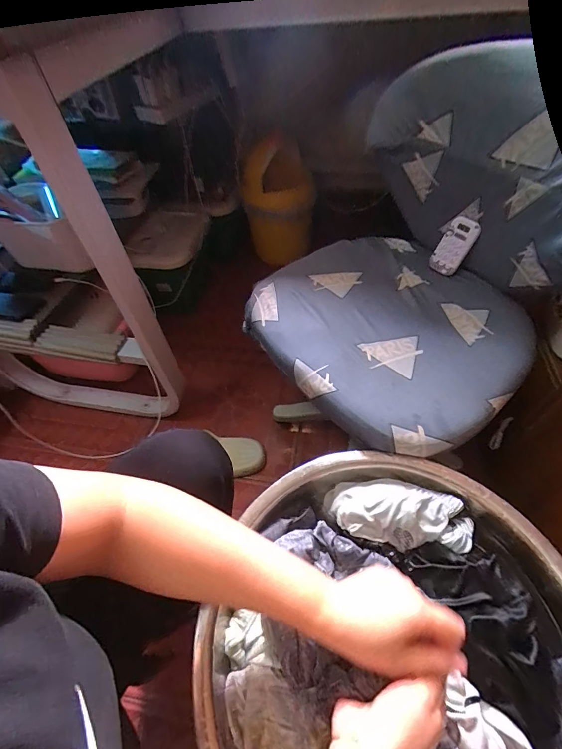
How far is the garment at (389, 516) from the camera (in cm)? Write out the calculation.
Opposite edges: (325, 496), (474, 536)
True size ≈ 18.4 cm
Apparent size = sqrt((474 - 325)^2 + (536 - 496)^2) = 154 px
Focal length ≈ 350 px
Distance = focal length * true size / apparent size = 350 * 18.4 / 154 = 41.8 cm
